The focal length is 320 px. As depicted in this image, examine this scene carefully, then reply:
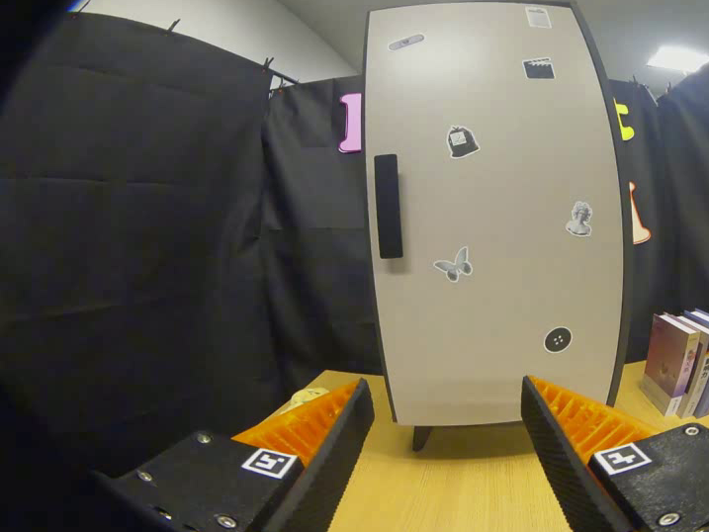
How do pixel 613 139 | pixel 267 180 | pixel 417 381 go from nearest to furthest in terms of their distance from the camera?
pixel 613 139, pixel 417 381, pixel 267 180

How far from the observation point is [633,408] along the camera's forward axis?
40.7 centimetres

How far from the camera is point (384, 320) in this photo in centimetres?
37.0

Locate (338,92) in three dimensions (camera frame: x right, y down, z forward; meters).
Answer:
(-0.133, -0.916, 1.329)

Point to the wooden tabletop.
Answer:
(453, 511)

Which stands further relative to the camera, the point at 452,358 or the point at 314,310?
the point at 314,310

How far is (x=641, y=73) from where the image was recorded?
1.840 m

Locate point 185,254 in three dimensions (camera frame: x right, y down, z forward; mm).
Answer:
(-555, -30, 944)

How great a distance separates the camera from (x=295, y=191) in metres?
1.157

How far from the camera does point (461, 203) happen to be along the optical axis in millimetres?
321

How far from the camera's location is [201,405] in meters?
0.877

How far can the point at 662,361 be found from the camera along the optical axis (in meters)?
0.402

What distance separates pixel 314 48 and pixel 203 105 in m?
1.936

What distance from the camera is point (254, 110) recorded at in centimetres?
123.7

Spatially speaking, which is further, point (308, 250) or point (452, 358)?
point (308, 250)

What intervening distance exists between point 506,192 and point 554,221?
6.4 centimetres

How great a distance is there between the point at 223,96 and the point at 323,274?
90.7 centimetres

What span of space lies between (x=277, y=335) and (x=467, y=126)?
103.6cm
